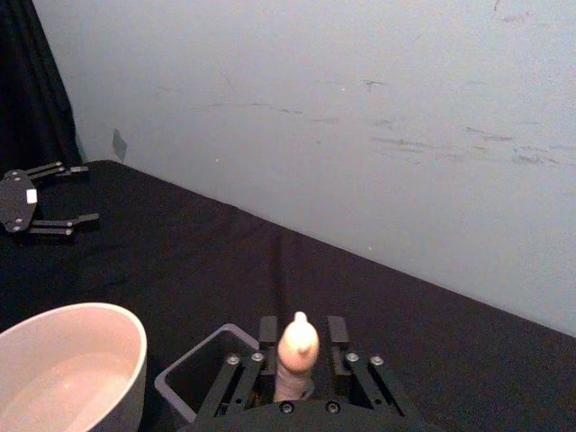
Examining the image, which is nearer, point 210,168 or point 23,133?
point 210,168

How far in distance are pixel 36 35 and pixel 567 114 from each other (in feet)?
3.252

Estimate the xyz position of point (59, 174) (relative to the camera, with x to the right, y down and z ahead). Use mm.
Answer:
(-249, -46, 387)

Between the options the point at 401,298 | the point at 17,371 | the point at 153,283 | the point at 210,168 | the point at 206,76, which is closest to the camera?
the point at 17,371

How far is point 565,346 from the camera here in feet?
1.082

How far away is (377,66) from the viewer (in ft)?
1.197

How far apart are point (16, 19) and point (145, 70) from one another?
0.401 metres

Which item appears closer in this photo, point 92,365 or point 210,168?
point 92,365

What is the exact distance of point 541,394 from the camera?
0.291 meters

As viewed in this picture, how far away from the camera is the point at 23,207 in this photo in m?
0.339

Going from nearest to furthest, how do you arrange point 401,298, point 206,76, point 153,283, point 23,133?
point 401,298
point 153,283
point 206,76
point 23,133

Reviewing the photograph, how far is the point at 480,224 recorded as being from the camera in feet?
1.190

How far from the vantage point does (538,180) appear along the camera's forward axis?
0.315 metres

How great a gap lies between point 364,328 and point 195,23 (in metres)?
0.463

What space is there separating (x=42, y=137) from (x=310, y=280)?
800 millimetres

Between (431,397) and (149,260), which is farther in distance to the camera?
(149,260)

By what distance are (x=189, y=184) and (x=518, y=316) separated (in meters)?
0.553

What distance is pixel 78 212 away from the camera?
23.98 inches

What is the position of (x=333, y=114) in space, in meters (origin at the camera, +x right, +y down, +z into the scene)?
(0.056, -0.121, 0.420)

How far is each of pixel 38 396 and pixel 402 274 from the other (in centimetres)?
37.9

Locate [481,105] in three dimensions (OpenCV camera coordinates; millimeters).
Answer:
(178, -101, 320)

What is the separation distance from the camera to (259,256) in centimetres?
47.1

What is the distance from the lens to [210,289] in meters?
0.416
